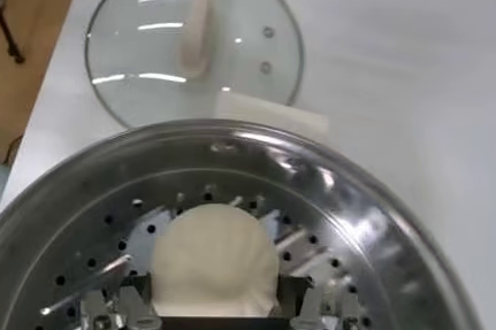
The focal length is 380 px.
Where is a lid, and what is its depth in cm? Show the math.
Location: (256, 37)
Edges: (83, 60), (299, 29)
Apparent size = √((299 - 83)² + (60 - 29)²) = 218 px
Physical size ≈ 29.2 cm
Distance = focal length × physical size / apparent size = 380 × 29.2 / 218 = 50.9 cm
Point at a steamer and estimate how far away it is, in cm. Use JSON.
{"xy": [376, 267], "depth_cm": 23.7}
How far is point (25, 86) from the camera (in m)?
1.279
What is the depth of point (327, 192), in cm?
24.7
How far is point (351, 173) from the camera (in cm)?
22.9
